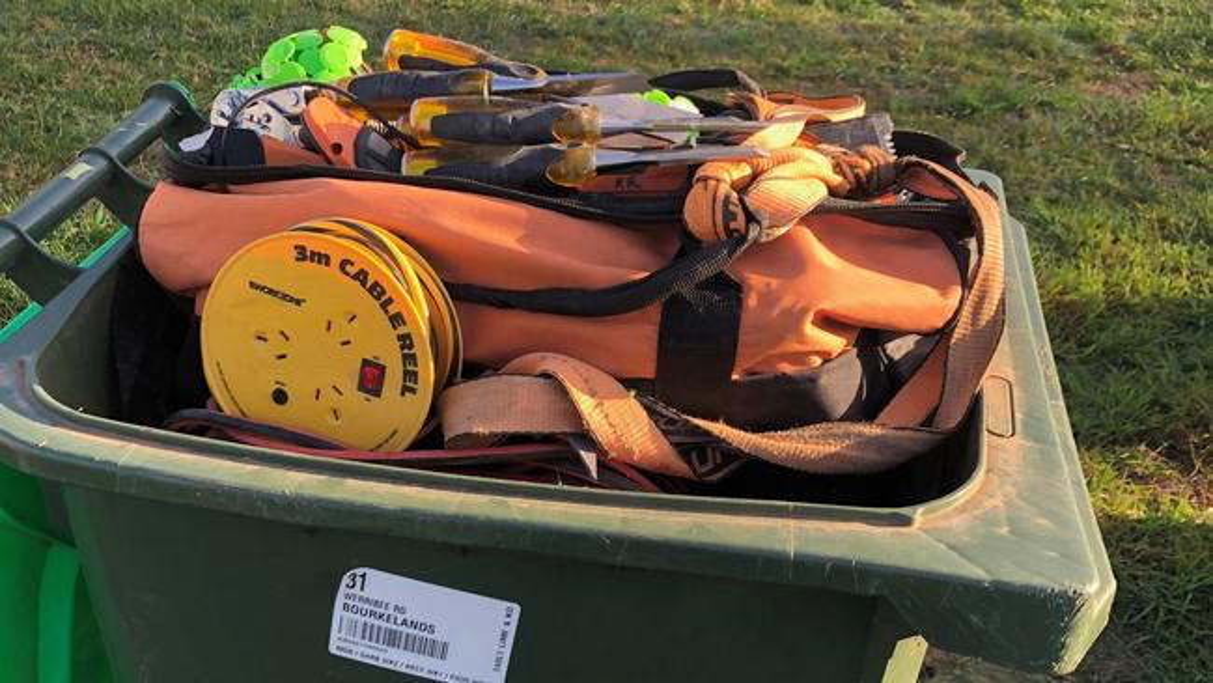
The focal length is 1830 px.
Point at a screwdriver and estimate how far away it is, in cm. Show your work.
Pixel: (540, 124)
Endpoints: (409, 120), (764, 127)
Size in pixels = √((764 - 409)² + (127 - 120)²) = 355 px
Real size ≈ 25.4 cm
Depth = focal length × real size / size in pixels = 1830 × 25.4 / 355 = 130.9 cm
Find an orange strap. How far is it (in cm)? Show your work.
Pixel: (786, 445)
Endpoints: (450, 439), (999, 338)
Size in pixels = √((999 - 450)² + (439 - 338)²) = 558 px
Real size ≈ 35.4 cm
Depth = focal length × real size / size in pixels = 1830 × 35.4 / 558 = 116.1 cm
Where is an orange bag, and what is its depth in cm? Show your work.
Pixel: (669, 297)
Endpoints: (139, 237), (997, 334)
Size in pixels = √((997 - 139)² + (334 - 237)²) = 863 px
Real size ≈ 56.4 cm
Depth = focal length × real size / size in pixels = 1830 × 56.4 / 863 = 119.6 cm
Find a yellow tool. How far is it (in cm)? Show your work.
Pixel: (331, 334)
Endpoints: (204, 308), (461, 362)
Size in pixels = √((461 - 204)² + (362 - 308)²) = 263 px
Real size ≈ 16.8 cm
Depth = focal length × real size / size in pixels = 1830 × 16.8 / 263 = 116.9 cm
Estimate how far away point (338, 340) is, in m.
1.166
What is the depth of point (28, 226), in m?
1.258
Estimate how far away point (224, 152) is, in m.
1.291
